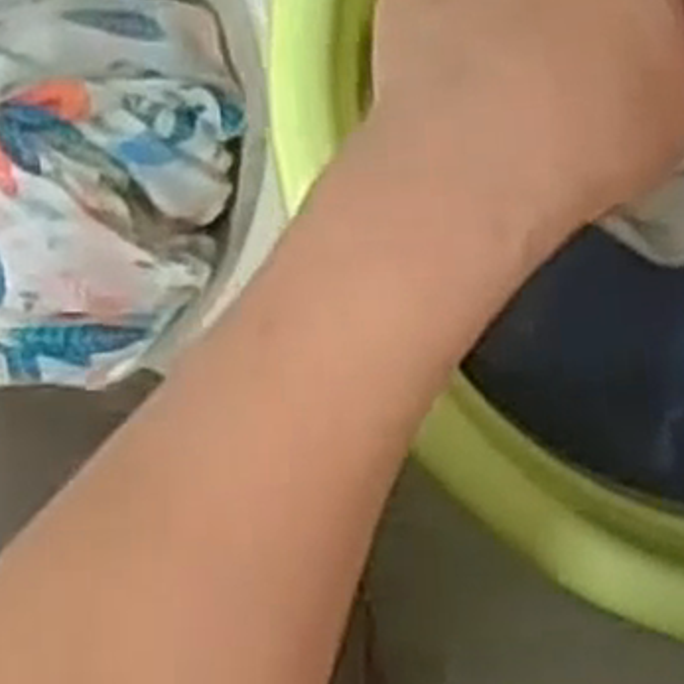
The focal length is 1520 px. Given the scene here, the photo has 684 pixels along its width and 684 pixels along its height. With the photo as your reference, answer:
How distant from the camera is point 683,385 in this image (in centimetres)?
54.3

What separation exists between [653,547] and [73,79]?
35.0 centimetres

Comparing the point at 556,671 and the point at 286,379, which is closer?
the point at 286,379

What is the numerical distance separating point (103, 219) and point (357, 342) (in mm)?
385

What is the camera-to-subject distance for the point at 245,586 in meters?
0.298

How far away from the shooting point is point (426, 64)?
1.141 feet

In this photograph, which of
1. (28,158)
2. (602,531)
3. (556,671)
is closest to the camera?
(602,531)

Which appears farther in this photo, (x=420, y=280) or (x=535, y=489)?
(x=535, y=489)

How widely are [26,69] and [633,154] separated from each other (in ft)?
1.319

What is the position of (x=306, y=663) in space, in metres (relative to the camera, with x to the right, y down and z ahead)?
(-0.007, 0.066, 0.317)

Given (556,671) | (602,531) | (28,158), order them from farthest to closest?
1. (556,671)
2. (28,158)
3. (602,531)

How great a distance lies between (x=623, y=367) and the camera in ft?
1.798

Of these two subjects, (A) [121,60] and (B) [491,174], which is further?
(A) [121,60]

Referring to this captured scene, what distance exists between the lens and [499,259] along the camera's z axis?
0.315 metres

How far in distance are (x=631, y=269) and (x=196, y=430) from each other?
0.271 m

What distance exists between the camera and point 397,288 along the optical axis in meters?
0.302

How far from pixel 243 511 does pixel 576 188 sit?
0.098m

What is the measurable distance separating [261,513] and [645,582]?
20.5 cm

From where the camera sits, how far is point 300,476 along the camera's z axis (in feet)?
0.984

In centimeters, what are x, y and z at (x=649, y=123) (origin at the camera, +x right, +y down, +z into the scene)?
(6.7, -4.8, 33.3)

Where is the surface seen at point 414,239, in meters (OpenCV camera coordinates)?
(0.015, -0.021, 0.305)

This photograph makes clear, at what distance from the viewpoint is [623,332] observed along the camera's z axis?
0.544 m

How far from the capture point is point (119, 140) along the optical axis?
2.254 ft
